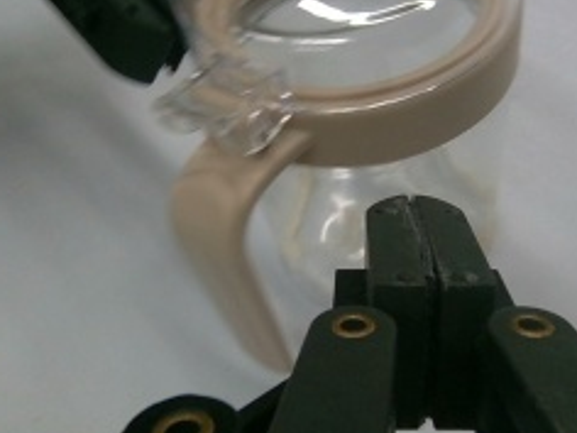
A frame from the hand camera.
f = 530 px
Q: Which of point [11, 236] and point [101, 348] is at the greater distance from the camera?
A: point [11, 236]
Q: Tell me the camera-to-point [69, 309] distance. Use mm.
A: 209
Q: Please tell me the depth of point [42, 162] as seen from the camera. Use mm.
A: 263
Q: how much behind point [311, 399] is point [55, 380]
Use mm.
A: 136
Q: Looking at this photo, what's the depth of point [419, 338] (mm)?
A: 75
